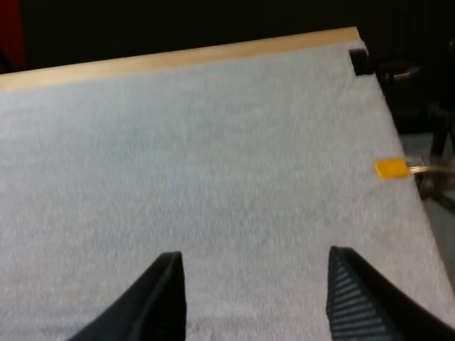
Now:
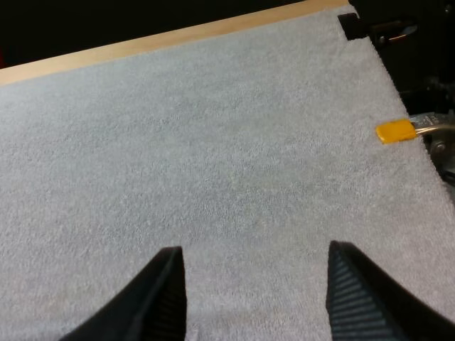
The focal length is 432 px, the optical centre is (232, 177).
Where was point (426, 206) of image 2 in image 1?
[411, 239]
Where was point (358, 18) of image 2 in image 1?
[367, 54]
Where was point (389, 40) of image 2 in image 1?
[393, 76]
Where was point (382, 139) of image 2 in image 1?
[379, 175]
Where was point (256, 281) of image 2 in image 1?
[262, 293]
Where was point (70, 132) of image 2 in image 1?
[99, 141]
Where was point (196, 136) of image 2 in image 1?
[215, 155]
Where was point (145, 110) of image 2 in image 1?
[169, 126]
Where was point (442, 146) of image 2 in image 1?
[431, 185]
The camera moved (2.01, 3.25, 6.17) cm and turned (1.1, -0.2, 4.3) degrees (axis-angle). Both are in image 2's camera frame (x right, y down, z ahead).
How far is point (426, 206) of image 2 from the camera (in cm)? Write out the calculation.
In image 1: (411, 239)
Lens distortion: small
With the camera's turn undone = (411, 239) rotated by (-1.1, 0.2, -4.3) degrees = (418, 234)
Shift in y = 234 - 206 = 28 px
Pixels from centre = 234 - 177 = 57 px
Depth = (focal length · move down - pixels from centre · move ahead) / shift = (432 · 3.25 - 57 · 6.17) / 28 = (1404 - 351.69) / 28 = 1052.31 / 28 = 37.6 cm
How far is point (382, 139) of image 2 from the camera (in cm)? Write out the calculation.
In image 1: (379, 175)
Lens distortion: small
With the camera's turn undone = (379, 175) rotated by (-1.1, 0.2, -4.3) degrees = (380, 172)
Shift in y = 172 - 139 = 33 px
Pixels from centre = 172 - 177 = -5 px
Depth = (focal length · move down - pixels from centre · move ahead) / shift = (432 · 3.25 - (-5) · 6.17) / 33 = (1404 - (-30.85)) / 33 = 1434.85 / 33 = 43.5 cm
